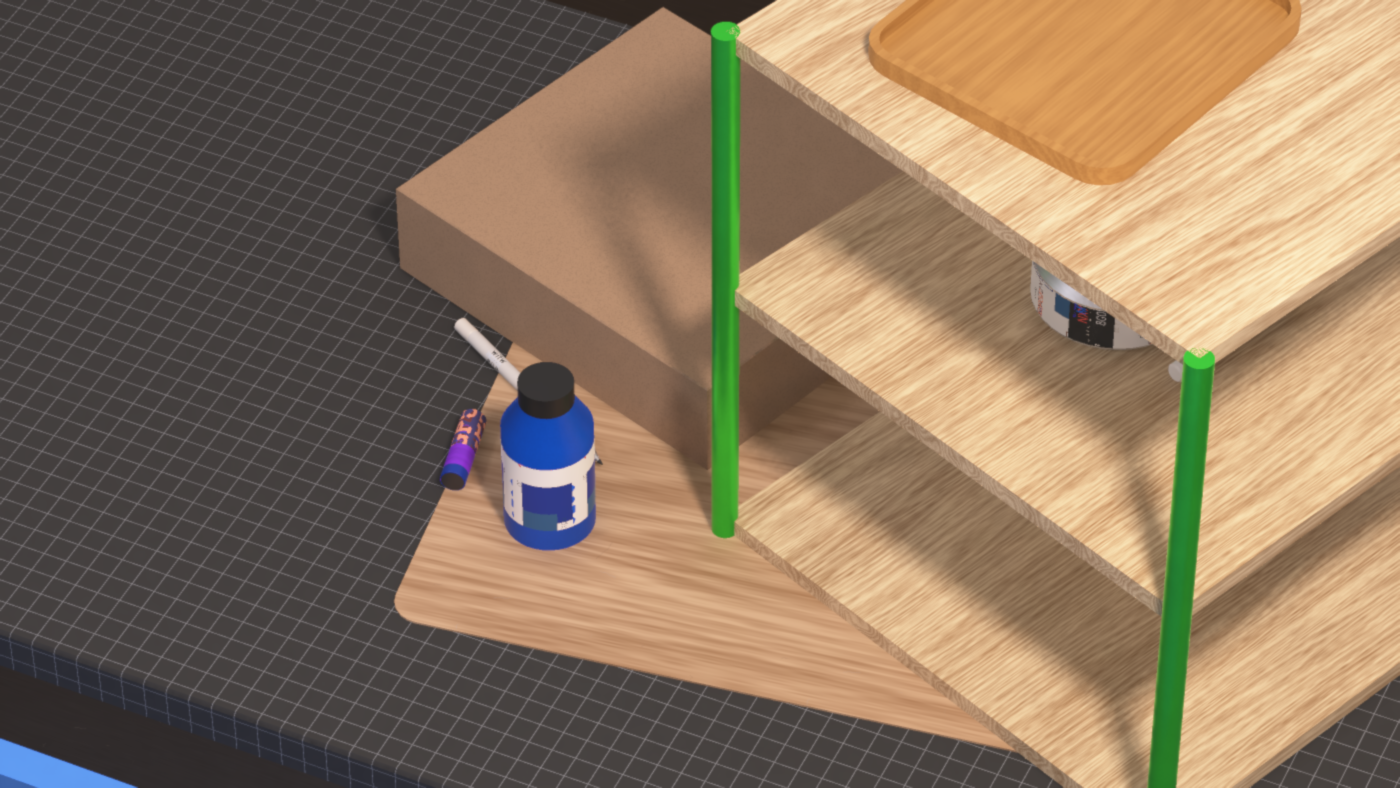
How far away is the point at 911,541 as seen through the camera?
110.79 inches

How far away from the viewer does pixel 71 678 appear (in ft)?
9.132

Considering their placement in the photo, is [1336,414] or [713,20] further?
[713,20]

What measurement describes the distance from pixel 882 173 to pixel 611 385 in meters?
0.200

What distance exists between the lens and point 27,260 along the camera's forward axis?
9.817 feet

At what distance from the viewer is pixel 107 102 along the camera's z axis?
3.090 meters

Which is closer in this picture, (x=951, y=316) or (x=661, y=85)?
(x=951, y=316)

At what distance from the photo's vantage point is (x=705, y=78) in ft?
9.872

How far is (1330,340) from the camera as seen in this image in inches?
105.53

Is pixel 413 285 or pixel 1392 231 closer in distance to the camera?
pixel 1392 231

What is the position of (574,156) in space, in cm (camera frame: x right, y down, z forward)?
(-7.0, -13.3, 296.1)

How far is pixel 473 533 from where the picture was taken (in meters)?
2.834

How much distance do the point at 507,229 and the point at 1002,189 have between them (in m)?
0.477

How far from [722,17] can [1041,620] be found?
1.875m

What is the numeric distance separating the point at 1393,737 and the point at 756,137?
518mm

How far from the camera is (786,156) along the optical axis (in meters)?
2.961

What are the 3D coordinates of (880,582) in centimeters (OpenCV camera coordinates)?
(9.5, 9.9, 279.2)

